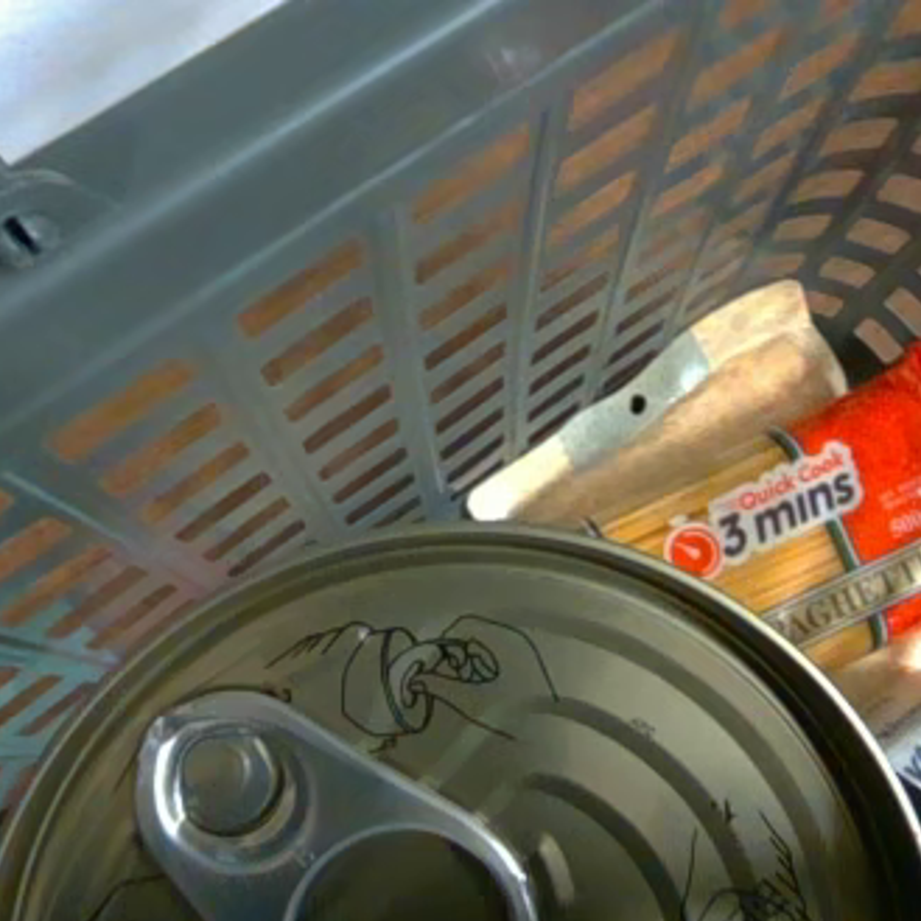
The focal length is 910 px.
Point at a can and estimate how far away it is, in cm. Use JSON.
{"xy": [586, 718], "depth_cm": 7.5}
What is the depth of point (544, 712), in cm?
7.5
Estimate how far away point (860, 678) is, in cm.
32.3
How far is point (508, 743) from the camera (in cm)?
7.4
